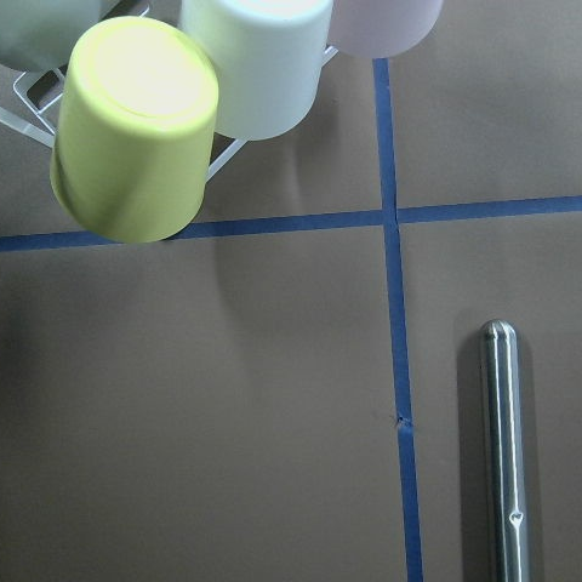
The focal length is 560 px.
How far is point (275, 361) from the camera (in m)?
0.366
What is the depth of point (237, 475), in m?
0.366
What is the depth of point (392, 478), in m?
0.363
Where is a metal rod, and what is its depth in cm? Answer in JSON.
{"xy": [498, 336], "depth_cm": 34.5}
